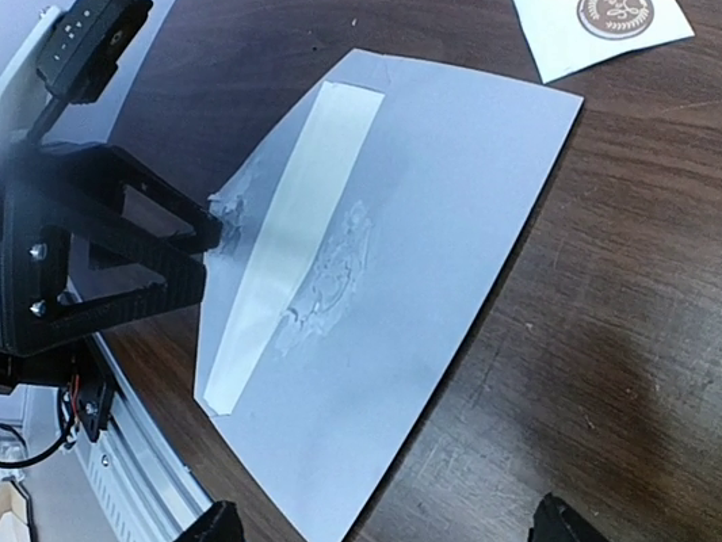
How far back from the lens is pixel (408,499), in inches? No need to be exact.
6
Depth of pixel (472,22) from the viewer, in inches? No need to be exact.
8
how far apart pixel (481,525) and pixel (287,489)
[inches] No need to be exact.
4
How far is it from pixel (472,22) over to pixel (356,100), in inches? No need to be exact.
3
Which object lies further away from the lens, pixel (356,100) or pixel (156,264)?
pixel (356,100)
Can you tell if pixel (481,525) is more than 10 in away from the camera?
no
